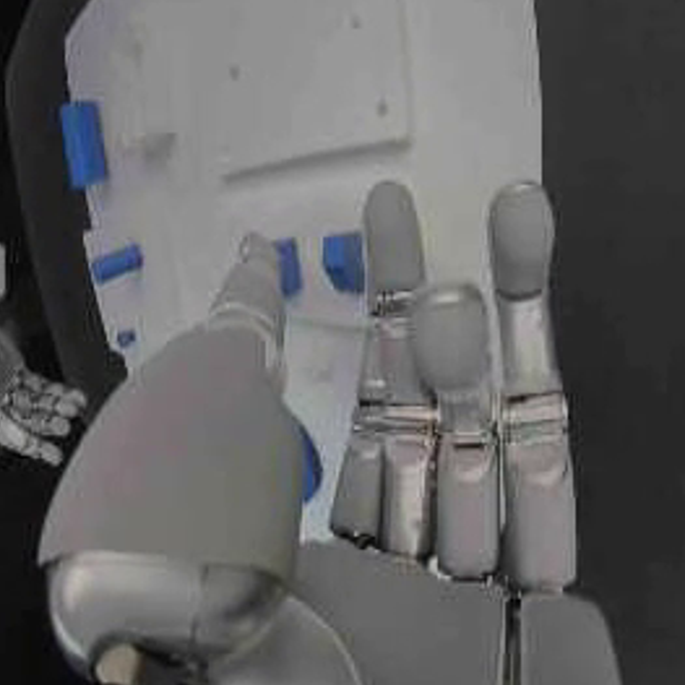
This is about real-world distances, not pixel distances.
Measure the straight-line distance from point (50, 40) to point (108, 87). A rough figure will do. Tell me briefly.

Estimated: 0.20 m.

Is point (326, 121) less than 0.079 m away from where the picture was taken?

no

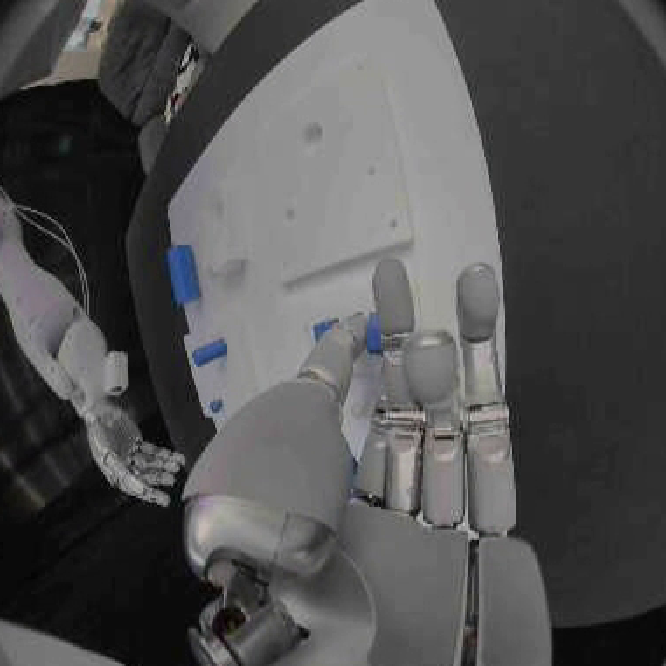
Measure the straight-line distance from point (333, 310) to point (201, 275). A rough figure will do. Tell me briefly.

Estimated: 0.21 m.

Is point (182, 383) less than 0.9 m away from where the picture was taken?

yes

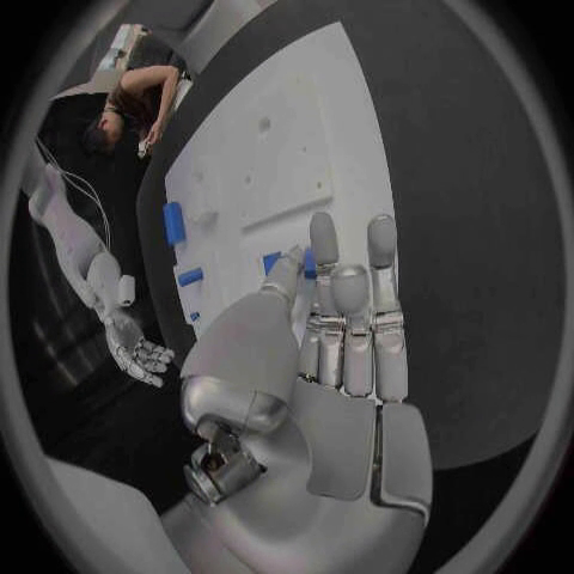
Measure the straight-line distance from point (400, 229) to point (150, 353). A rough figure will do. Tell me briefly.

Estimated: 0.50 m.

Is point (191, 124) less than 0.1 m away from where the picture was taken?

no

